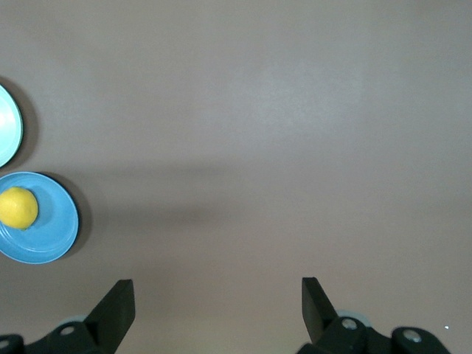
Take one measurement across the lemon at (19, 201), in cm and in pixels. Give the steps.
Real size ~ 8.2 cm
Opposite edges: (19, 187), (19, 228)
Size in the image = 228 - 187 = 41 px
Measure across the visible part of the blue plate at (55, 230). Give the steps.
Real size ~ 19.3 cm
Opposite edges: (39, 173), (39, 262)
Size in the image = 262 - 173 = 89 px
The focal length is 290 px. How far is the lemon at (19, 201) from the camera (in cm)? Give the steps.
Depth = focal length * real size / size in the image = 290 * 8.2 / 41 = 58.0 cm
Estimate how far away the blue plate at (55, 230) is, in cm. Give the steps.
Depth = focal length * real size / size in the image = 290 * 19.3 / 89 = 62.9 cm
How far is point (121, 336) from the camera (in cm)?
12.9
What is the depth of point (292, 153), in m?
0.58
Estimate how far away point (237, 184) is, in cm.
59.1
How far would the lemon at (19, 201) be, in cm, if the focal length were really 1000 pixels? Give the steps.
Depth = focal length * real size / size in the image = 1000 * 8.2 / 41 = 200.0 cm
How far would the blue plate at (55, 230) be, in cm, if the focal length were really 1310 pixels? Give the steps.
Depth = focal length * real size / size in the image = 1310 * 19.3 / 89 = 284.1 cm
